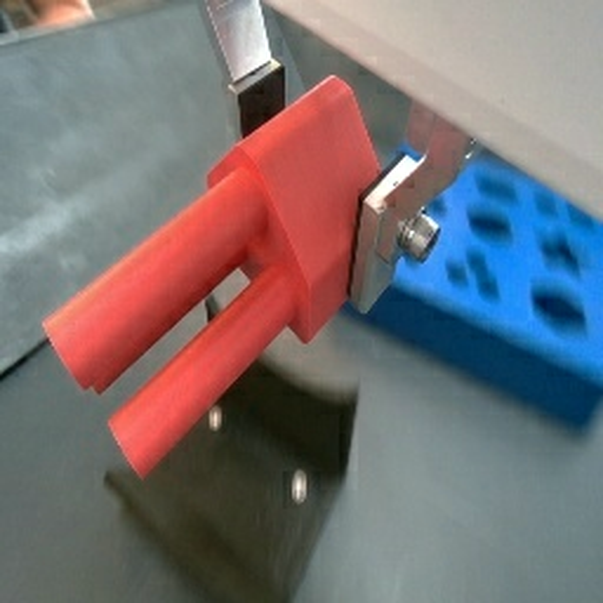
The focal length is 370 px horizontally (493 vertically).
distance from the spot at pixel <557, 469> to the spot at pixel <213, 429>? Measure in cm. Best guess: 26 centimetres.
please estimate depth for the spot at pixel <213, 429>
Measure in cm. About 28 centimetres from the camera.
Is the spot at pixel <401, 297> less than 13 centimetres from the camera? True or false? false
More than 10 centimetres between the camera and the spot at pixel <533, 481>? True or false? true
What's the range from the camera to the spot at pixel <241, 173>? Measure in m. I'd estimate 0.12 metres.
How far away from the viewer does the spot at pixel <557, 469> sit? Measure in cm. Looks like 27 centimetres.
